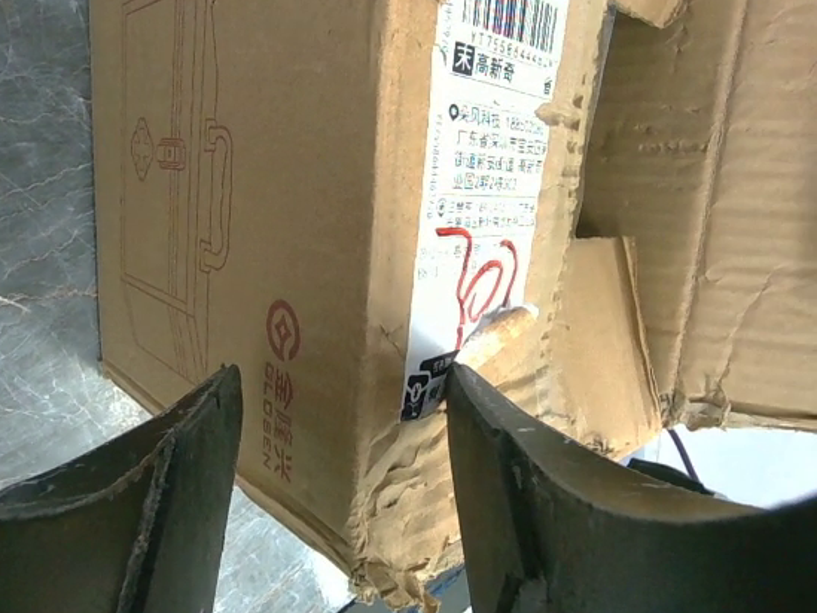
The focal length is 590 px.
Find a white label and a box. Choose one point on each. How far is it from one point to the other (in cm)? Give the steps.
White label: pixel (500, 23), depth: about 12.7 cm
Box: pixel (289, 130), depth: about 13.1 cm
Offset in the image plane: about 5.2 cm
Depth offset = 13.1 - 12.7 = 0.4 cm
Distance = sqrt(offset in the image plane^2 + depth offset^2) = sqrt(5.2^2 + 0.4^2) = 5.2 cm
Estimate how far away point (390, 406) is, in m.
0.129
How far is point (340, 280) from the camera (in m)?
0.123
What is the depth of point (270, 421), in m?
0.150
